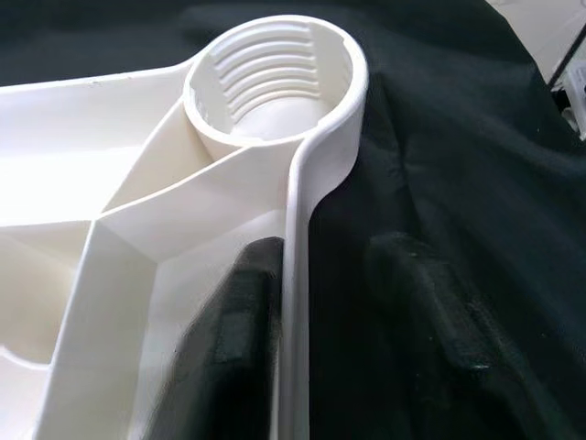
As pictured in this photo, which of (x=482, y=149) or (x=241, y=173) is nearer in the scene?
(x=241, y=173)

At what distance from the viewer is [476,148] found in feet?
0.45

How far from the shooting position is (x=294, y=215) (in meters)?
0.09

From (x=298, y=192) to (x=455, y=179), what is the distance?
0.238 ft

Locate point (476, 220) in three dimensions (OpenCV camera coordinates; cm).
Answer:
(6.0, 0.3, 12.5)

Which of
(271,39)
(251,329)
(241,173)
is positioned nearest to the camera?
(251,329)

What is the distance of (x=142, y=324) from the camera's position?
0.12 m

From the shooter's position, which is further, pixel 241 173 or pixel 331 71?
pixel 331 71

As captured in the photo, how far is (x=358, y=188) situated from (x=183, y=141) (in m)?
0.07

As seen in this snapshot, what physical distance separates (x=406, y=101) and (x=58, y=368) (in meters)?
0.15

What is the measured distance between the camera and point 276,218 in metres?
0.12

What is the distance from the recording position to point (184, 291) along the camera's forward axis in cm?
13.0

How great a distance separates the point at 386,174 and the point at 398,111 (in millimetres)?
34

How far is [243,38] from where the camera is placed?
0.13 meters

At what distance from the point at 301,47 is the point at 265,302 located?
101 millimetres

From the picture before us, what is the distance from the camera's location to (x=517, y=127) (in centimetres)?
14.2

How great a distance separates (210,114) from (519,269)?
0.11 m

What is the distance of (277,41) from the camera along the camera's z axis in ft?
0.44

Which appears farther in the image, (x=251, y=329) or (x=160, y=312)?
(x=160, y=312)

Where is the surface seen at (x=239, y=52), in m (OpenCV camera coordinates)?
(-0.021, -0.058, 0.136)

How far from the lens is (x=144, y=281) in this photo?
0.13 metres

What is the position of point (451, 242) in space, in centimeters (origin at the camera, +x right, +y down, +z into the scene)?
(5.1, 1.0, 12.3)

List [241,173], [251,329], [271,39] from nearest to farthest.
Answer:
[251,329]
[241,173]
[271,39]
